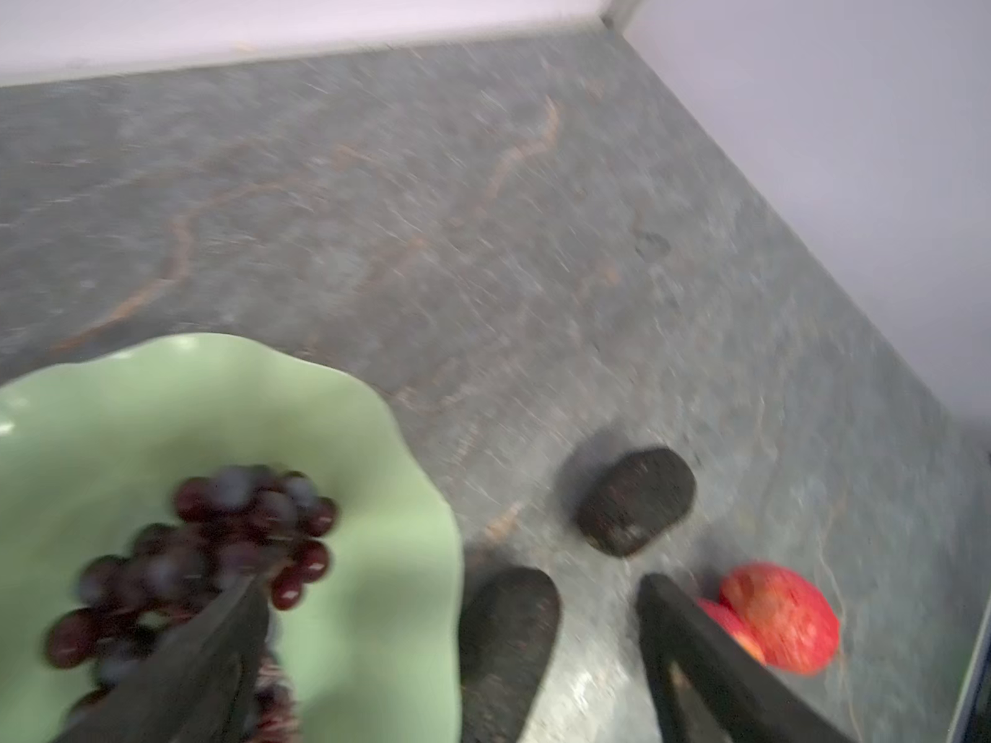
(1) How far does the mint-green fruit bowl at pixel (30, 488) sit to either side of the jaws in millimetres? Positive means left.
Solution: 170
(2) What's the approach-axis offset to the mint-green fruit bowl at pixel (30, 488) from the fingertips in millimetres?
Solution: 75
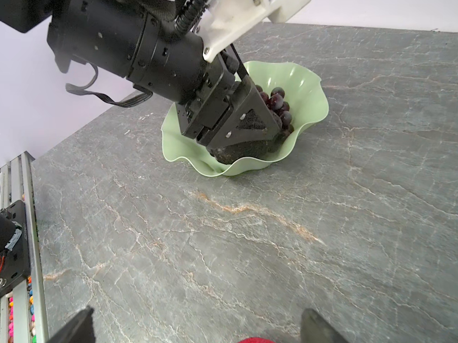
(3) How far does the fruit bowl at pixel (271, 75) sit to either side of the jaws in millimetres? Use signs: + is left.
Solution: -124
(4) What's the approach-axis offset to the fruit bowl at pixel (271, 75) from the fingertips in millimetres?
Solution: 345
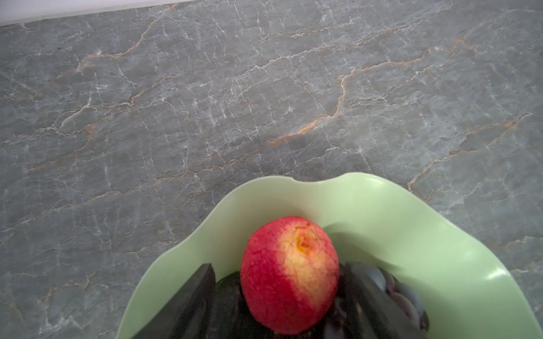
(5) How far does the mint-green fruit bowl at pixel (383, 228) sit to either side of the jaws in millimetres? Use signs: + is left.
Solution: -71
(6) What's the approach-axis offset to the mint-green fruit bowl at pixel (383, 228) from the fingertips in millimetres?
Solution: 30
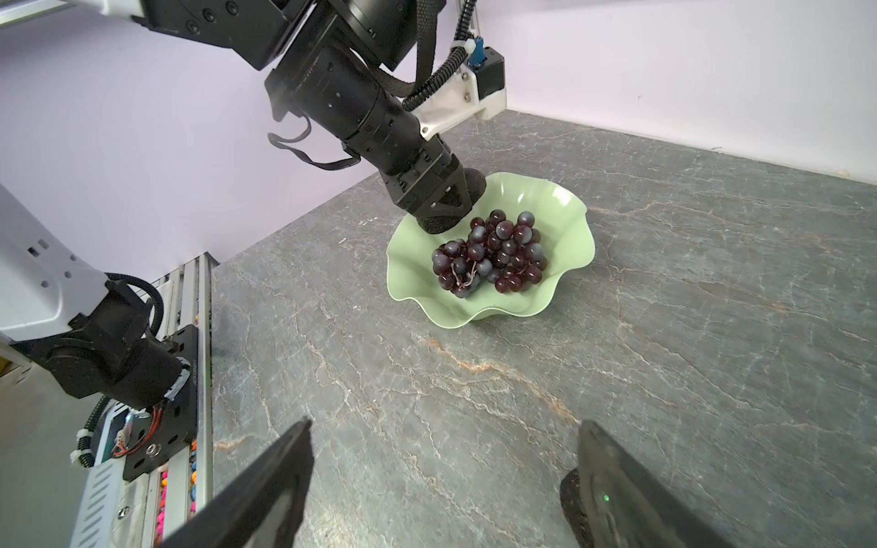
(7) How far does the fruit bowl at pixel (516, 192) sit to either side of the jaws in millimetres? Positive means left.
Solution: -101
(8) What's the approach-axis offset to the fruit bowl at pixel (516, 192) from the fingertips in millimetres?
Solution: 331
